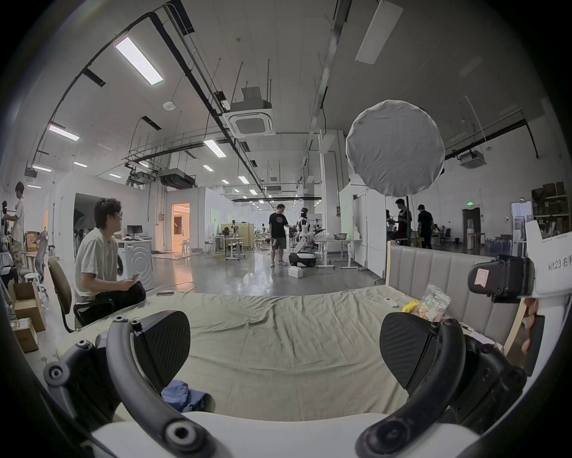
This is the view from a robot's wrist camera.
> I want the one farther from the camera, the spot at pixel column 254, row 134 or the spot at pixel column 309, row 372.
spot at pixel column 254, row 134
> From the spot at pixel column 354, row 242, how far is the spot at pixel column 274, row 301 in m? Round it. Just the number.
3.9
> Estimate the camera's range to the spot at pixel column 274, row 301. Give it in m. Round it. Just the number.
1.1
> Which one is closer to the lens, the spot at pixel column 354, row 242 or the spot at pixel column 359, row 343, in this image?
spot at pixel column 359, row 343
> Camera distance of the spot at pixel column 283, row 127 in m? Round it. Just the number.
6.1
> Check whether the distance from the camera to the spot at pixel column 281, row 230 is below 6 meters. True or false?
true
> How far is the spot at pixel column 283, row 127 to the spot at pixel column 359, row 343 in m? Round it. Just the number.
7.3
